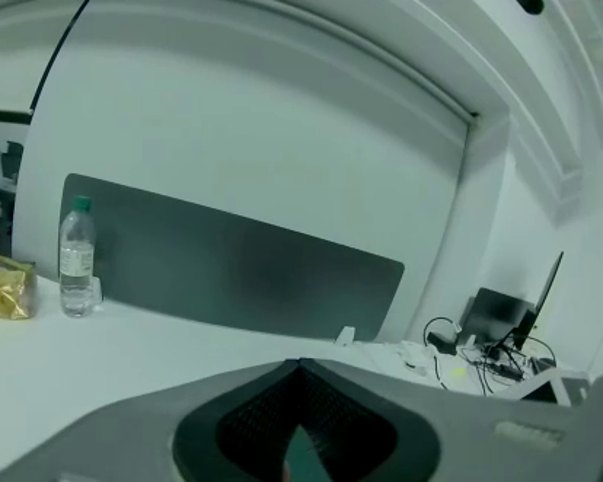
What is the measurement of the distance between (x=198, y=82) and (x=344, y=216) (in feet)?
2.227

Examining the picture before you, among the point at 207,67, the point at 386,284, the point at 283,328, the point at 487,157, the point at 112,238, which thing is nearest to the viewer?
the point at 112,238

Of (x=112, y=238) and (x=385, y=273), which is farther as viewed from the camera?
(x=385, y=273)

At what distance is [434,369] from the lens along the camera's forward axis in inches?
19.30

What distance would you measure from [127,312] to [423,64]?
129.8cm

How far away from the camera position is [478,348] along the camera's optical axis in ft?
2.405

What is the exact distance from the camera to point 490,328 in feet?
2.491

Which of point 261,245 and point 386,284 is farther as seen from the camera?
point 386,284

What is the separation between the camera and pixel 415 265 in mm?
913

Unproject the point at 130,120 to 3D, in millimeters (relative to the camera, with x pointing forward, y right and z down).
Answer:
(559, -549, -396)

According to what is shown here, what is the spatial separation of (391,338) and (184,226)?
0.989m

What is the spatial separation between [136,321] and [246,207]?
0.457m

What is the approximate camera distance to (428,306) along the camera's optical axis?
35.53 inches

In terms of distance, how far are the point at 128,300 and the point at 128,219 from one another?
181 millimetres

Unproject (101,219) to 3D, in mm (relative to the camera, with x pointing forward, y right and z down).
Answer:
(355, -404, -49)

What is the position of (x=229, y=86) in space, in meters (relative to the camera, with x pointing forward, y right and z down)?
(0.624, -0.235, -0.508)

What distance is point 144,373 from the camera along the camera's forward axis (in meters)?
0.264

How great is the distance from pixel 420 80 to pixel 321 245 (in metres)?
0.884

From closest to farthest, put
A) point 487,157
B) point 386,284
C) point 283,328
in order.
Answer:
1. point 283,328
2. point 386,284
3. point 487,157

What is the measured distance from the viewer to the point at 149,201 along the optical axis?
378 mm

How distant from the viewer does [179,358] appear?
32.6 cm

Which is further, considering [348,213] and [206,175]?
[348,213]

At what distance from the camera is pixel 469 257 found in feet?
2.573
